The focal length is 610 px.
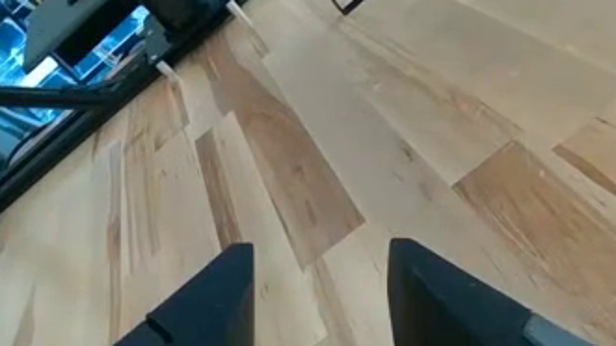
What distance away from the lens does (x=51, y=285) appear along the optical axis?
509 mm

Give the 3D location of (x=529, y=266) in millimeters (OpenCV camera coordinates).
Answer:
(88, 37, 249)

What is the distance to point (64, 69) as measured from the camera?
1.06 metres

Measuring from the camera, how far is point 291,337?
0.30m

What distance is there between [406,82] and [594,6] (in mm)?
112

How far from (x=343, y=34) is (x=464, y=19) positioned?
11.8 cm

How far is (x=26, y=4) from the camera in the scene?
3.20 m

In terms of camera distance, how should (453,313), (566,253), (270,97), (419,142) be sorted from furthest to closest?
(270,97) > (419,142) > (566,253) > (453,313)

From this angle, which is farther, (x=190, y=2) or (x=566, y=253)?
(x=190, y=2)

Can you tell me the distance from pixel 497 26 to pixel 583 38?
0.200 feet

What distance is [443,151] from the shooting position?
1.067 ft

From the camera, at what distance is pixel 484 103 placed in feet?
1.09

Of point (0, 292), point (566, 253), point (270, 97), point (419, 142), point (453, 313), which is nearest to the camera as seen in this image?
point (453, 313)

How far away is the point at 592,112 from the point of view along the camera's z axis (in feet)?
0.93

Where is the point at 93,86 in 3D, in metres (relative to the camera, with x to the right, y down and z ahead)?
(-0.262, -0.106, 0.722)

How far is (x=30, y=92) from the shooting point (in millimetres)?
688

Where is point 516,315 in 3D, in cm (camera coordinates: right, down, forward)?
(2.6, 1.8, 7.7)

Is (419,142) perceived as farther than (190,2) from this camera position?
No

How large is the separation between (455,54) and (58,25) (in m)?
0.91

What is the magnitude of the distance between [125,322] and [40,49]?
0.81m

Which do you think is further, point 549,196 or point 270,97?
point 270,97

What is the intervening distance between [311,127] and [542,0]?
0.535 feet

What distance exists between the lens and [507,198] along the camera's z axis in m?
0.28
